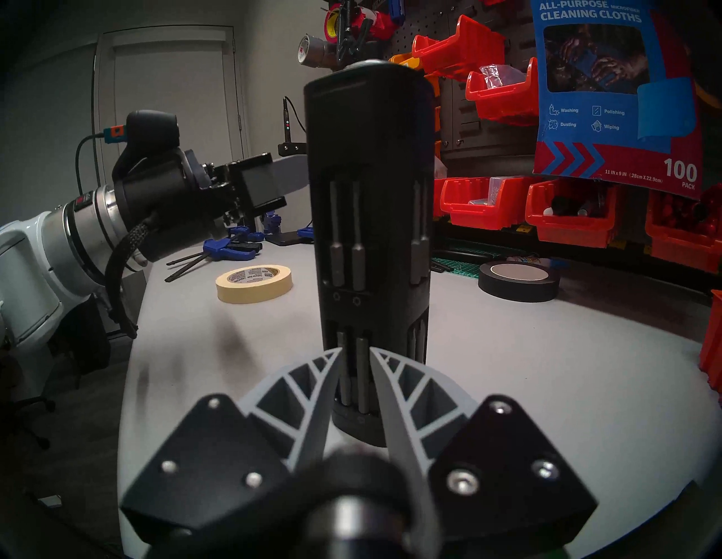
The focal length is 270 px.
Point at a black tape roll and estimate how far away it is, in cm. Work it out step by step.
Position in the image: (525, 282)
Edge pixels: (478, 277), (558, 286)
Span in pixels = √((558 − 478)² + (286 − 277)²) = 81 px
True span ≈ 10.5 cm
Depth = focal length × true span / span in pixels = 270 × 10.5 / 81 = 35.0 cm
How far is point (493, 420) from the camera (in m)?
0.065
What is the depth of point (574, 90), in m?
0.222
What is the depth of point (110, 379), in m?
1.487
